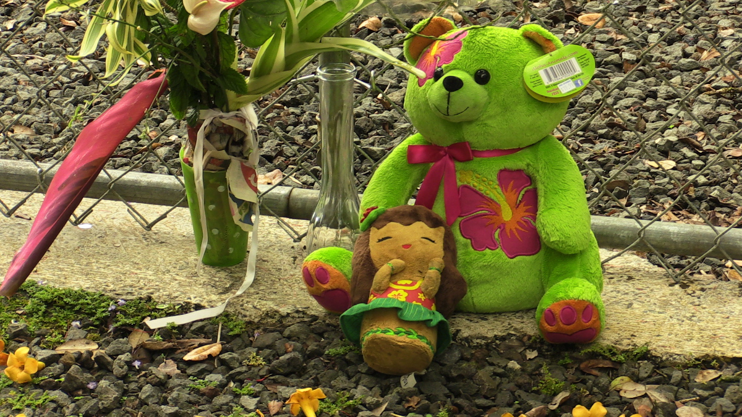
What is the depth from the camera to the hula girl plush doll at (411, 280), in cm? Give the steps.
Edge pixels: (402, 205), (402, 374)
True span across the view ≈ 14.3 cm
Span in the image = 374 − 205 = 169 px
Focal length ≈ 2090 px
Distance from the camera = focal length × true span ÷ span in the image = 2090 × 14.3 ÷ 169 = 176.8 cm
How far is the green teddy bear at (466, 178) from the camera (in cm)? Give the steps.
Edge pixels: (542, 26), (544, 338)
True span across the view ≈ 27.0 cm
Span in the image = √((544 − 542)² + (338 − 26)²) = 312 px
Distance from the camera = focal length × true span ÷ span in the image = 2090 × 27.0 ÷ 312 = 180.9 cm
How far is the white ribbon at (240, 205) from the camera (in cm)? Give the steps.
Edge pixels: (243, 106), (196, 319)
True span across the view ≈ 19.4 cm
Span in the image = √((243 − 196)² + (319 − 106)²) = 218 px
Distance from the camera = focal length × true span ÷ span in the image = 2090 × 19.4 ÷ 218 = 186.0 cm
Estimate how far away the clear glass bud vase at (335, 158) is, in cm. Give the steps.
Edge pixels: (343, 63), (331, 245)
True span across the view ≈ 16.5 cm
Span in the image = √((343 − 331)² + (245 − 63)²) = 182 px
Distance from the camera = focal length × true span ÷ span in the image = 2090 × 16.5 ÷ 182 = 189.5 cm
